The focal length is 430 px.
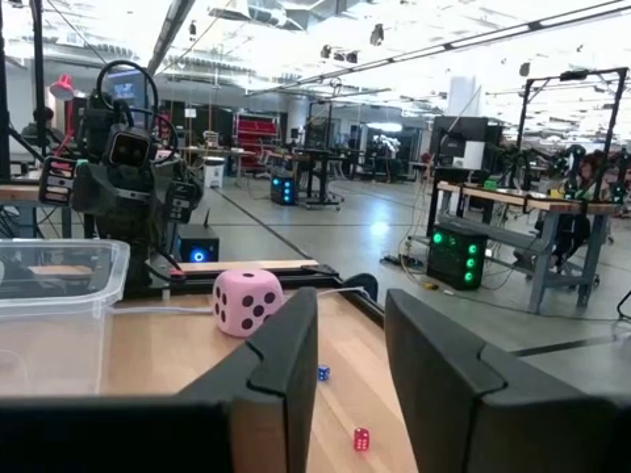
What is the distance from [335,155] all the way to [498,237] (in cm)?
283.4

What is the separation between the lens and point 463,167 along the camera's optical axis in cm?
358.3

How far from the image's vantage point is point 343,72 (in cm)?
553.1

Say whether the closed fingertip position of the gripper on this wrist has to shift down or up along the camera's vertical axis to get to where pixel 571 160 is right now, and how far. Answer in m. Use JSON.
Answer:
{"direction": "up", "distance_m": 0.597}

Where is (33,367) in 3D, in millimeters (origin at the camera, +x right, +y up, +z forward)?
(-199, -92, 301)

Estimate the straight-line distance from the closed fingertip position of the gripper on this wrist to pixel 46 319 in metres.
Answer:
0.27

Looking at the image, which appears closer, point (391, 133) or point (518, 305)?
point (518, 305)

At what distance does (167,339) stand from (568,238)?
3569mm

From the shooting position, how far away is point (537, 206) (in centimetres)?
294.2

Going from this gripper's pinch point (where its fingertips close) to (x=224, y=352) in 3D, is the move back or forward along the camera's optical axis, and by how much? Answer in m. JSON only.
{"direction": "forward", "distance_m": 0.438}

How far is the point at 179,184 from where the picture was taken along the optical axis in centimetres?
58.0

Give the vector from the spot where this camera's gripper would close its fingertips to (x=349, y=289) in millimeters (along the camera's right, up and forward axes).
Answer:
(49, -76, 650)

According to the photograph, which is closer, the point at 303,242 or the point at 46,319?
the point at 46,319

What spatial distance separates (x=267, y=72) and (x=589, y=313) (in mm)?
4454

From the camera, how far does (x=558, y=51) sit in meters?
4.88

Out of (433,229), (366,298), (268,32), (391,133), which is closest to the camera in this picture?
(366,298)

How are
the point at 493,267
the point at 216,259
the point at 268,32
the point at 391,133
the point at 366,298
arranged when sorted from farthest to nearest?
the point at 391,133
the point at 268,32
the point at 493,267
the point at 216,259
the point at 366,298

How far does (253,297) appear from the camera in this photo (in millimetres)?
580

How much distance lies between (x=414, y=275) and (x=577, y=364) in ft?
5.04

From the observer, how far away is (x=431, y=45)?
17.228ft

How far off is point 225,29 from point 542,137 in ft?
12.50

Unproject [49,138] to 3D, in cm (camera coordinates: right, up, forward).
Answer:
(-156.7, 57.7, 250.8)

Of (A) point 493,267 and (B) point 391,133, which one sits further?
(B) point 391,133

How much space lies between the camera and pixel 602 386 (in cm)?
216.8

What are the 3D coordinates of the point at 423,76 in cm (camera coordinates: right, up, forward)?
(140.6, 206.8, 551.1)

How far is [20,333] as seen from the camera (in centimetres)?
28.8

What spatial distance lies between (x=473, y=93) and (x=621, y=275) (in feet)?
7.73
